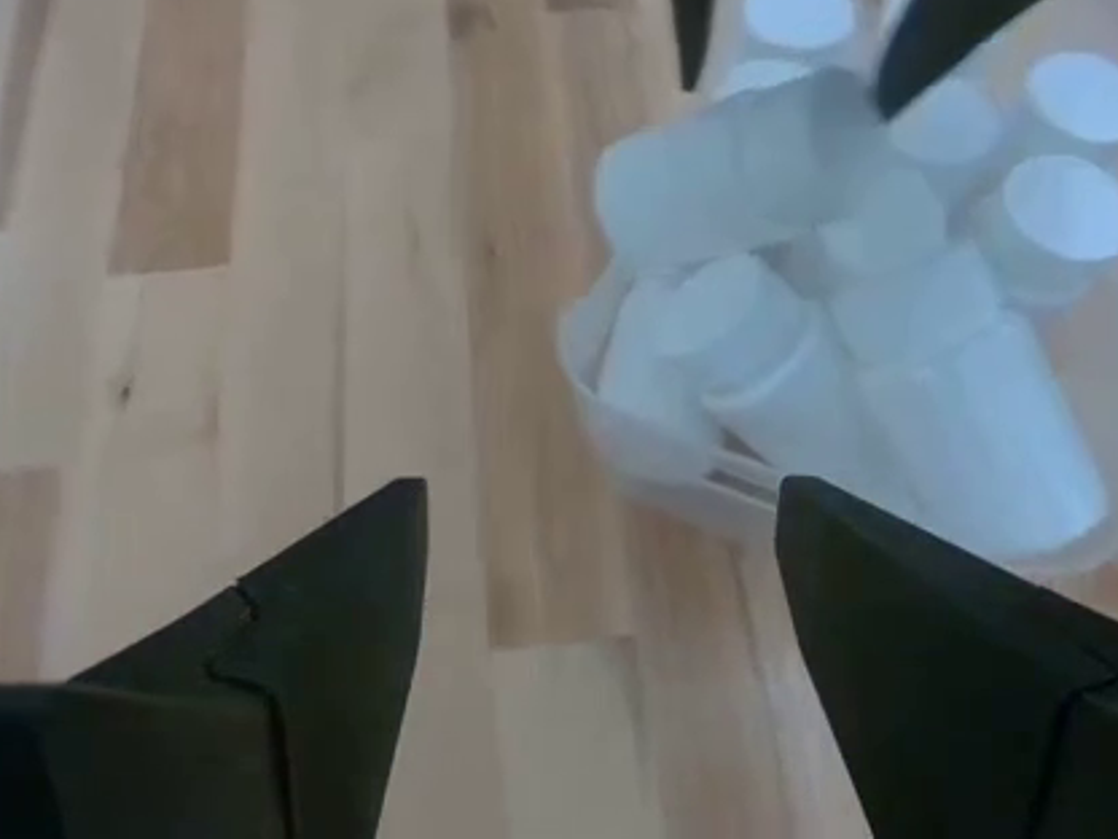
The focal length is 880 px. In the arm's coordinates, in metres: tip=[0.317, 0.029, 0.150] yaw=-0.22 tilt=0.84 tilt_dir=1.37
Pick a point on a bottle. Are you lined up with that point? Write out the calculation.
Bottle: at (958, 380)
Spot straight below the gripper: (571, 681)
Gap right in the picture ~ 0.086 m
Gap up in the picture ~ 0.053 m
Picture right, in the arm's axes = (cos(yaw), sin(yaw)) = (cos(-0.22), sin(-0.22)) = (0.976, -0.218)
Picture up, in the arm's axes = (-sin(yaw), cos(yaw)) = (0.218, 0.976)
Move = gap right * picture right + gap up * picture up = 0.086 * (0.976, -0.218) + 0.053 * (0.218, 0.976) = (0.095, 0.033) m
New position = tip + move = (0.317, 0.029) + (0.095, 0.033) = (0.412, 0.062) m
Distance to move = sqrt(0.095**2 + 0.033**2) = 0.101 m
Lined up (within 0.02 m)? 0.101 >= 0.02, so no
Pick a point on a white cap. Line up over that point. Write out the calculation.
White cap: at (737, 318)
Spot straight below the gripper: (571, 681)
Gap right in the picture ~ 0.042 m
Gap up in the picture ~ 0.078 m
Picture right, in the arm's axes = (cos(yaw), sin(yaw)) = (cos(-0.22), sin(-0.22)) = (0.976, -0.218)
Picture up, in the arm's axes = (-sin(yaw), cos(yaw)) = (0.218, 0.976)
Move = gap right * picture right + gap up * picture up = 0.042 * (0.976, -0.218) + 0.078 * (0.218, 0.976) = (0.058, 0.067) m
New position = tip + move = (0.317, 0.029) + (0.058, 0.067) = (0.375, 0.096) m
Distance to move = sqrt(0.058**2 + 0.067**2) = 0.089 m
Already lined up (within 0.02 m)? 0.089 >= 0.02, so no
